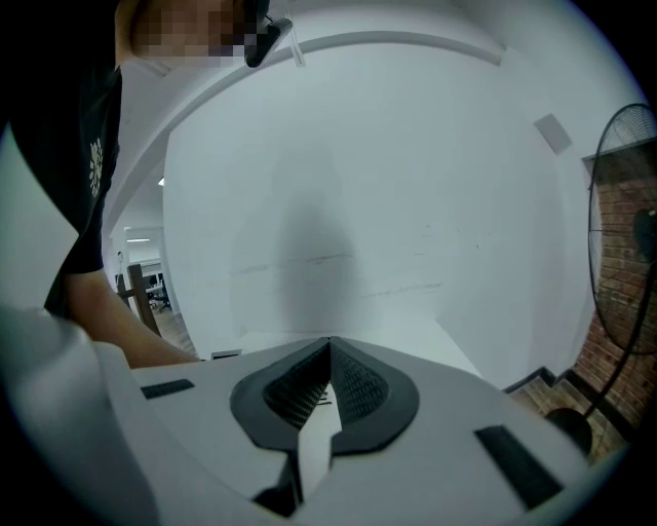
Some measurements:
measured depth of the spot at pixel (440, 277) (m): 0.480
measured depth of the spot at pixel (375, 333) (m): 0.514
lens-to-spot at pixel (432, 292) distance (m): 0.491
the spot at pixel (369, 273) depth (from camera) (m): 0.522
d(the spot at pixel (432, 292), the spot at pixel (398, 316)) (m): 0.151
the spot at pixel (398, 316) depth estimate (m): 0.520
